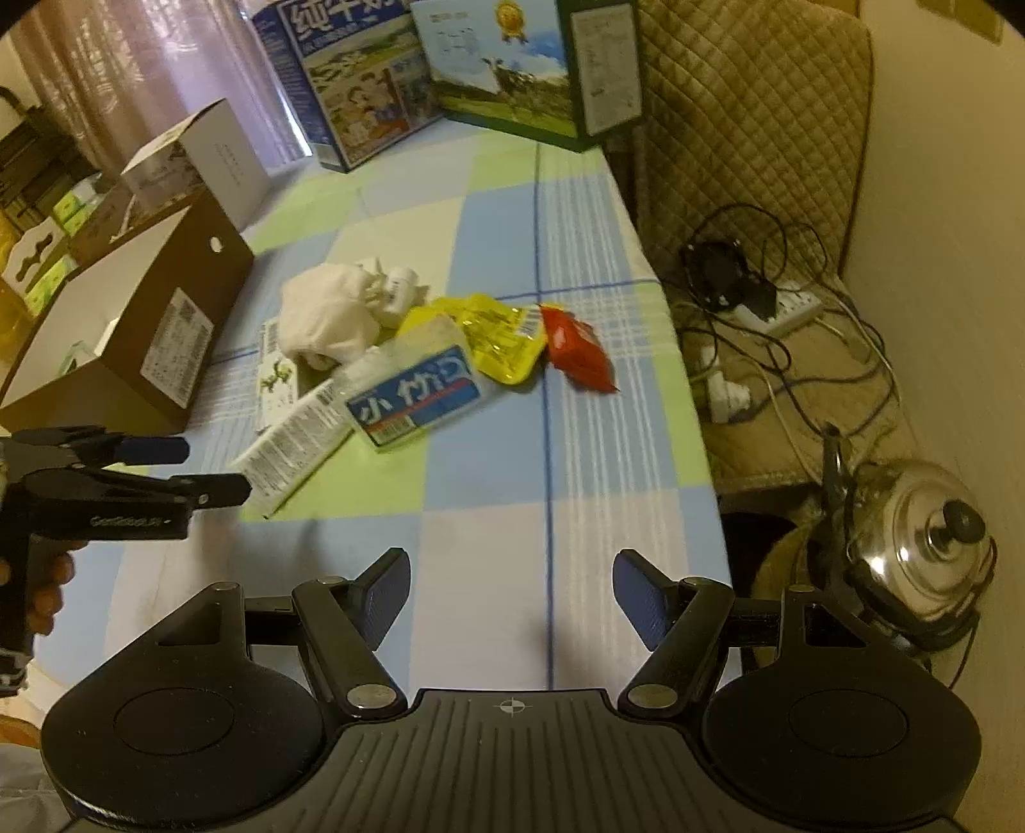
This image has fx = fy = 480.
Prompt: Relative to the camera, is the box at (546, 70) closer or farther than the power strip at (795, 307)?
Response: closer

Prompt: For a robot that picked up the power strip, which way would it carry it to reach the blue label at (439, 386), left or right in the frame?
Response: left

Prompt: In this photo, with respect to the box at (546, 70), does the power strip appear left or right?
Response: right

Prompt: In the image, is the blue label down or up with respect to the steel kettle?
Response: up

